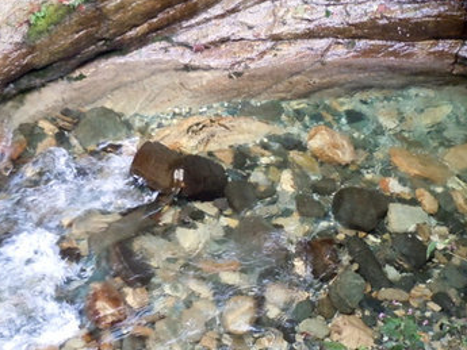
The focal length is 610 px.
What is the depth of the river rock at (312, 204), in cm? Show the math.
Edge pixels: (295, 206), (325, 206)
Real size ≈ 30.6 cm
Size in pixels = 325 - 295 = 30 px
Distance from the camera = focal length · real size / size in pixels = 610 · 30.6 / 30 = 622.2 cm
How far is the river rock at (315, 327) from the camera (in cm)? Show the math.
Edge pixels: (296, 327), (329, 327)
Real size ≈ 28.1 cm
Size in pixels = 329 - 296 = 33 px
Distance from the camera = focal length · real size / size in pixels = 610 · 28.1 / 33 = 519.4 cm
